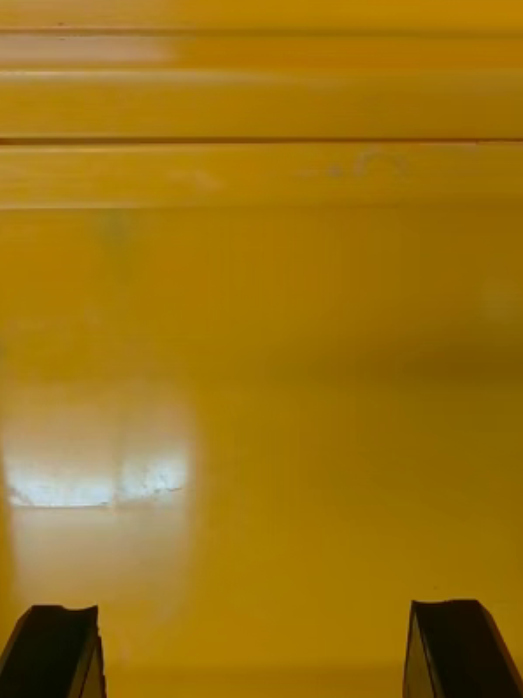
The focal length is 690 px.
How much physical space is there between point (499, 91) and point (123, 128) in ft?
0.268

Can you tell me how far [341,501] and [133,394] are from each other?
0.093m

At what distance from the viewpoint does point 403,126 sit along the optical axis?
0.147 m

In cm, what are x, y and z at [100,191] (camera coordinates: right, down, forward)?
(-3.6, -3.5, 15.2)

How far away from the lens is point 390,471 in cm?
27.0

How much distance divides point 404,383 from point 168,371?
86 mm

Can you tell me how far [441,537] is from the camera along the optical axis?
11.26 inches

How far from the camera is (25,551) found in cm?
28.5

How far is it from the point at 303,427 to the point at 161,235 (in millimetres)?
89

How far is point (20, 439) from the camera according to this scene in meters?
0.260

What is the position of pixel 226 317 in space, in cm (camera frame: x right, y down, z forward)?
(-1.2, -1.1, 23.8)

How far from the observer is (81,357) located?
245 mm

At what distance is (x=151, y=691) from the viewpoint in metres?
0.323

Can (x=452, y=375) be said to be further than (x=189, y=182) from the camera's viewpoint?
Yes

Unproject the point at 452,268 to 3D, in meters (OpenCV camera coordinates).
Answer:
(0.065, -0.027, 0.232)

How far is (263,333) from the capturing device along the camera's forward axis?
0.242 metres

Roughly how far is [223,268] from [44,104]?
0.096 metres

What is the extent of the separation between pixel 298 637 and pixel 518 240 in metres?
0.195

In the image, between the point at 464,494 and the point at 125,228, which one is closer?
the point at 125,228

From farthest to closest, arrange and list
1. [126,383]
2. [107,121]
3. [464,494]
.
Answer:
[464,494] > [126,383] > [107,121]

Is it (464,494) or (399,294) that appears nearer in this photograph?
(399,294)

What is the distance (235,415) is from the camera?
0.257 m

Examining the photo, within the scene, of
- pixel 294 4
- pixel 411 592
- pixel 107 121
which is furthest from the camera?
pixel 411 592
